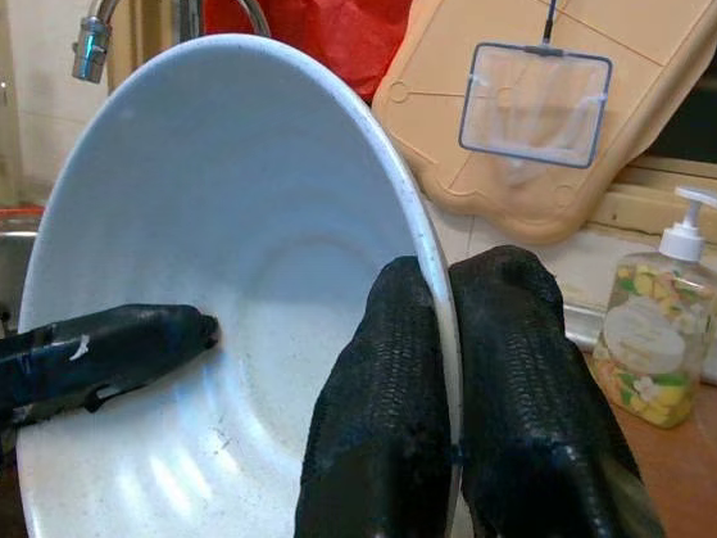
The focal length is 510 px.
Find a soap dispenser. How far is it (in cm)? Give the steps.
Position in the image: (666, 306)
Edge pixels: (630, 411), (703, 190)
Apparent span = sqrt((703 - 630)^2 + (411 - 190)^2) = 233 px
True span ≈ 18.4 cm
Depth = focal length * true span / apparent span = 510 * 18.4 / 233 = 40.3 cm
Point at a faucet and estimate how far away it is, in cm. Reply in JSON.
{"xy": [90, 49], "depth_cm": 46.2}
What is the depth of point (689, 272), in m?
0.387
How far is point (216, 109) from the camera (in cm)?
14.5
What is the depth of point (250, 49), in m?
0.113
